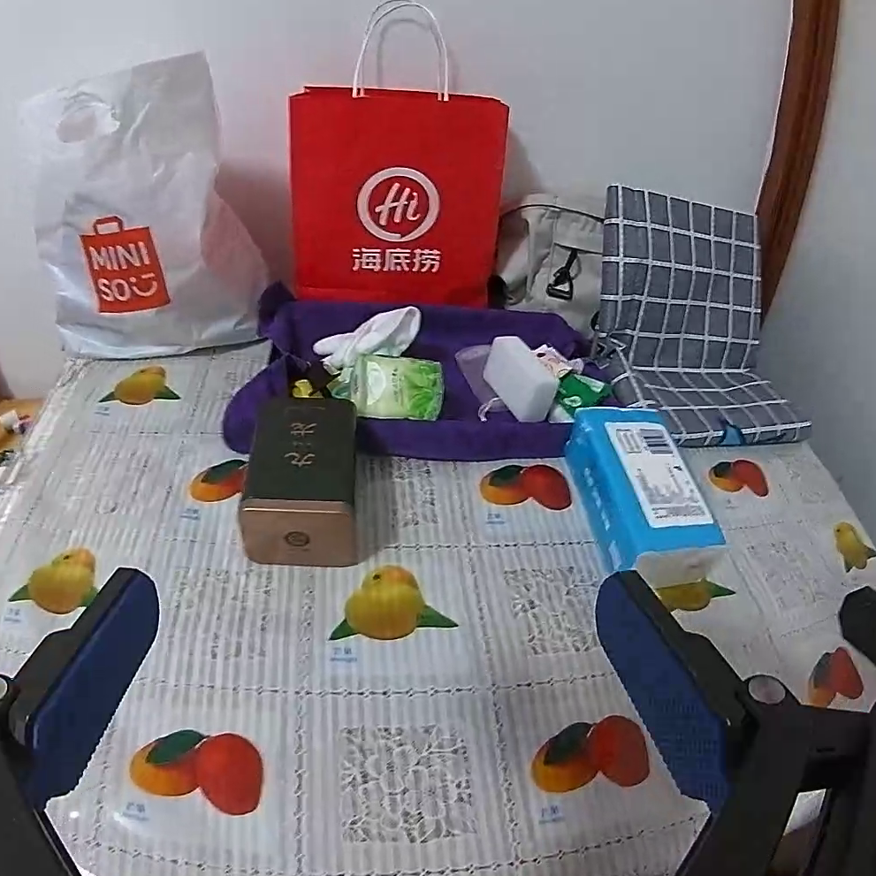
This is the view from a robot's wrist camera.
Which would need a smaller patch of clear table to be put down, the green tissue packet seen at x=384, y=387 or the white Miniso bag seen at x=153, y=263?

The green tissue packet.

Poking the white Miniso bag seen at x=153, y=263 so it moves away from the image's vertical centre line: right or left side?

Right.

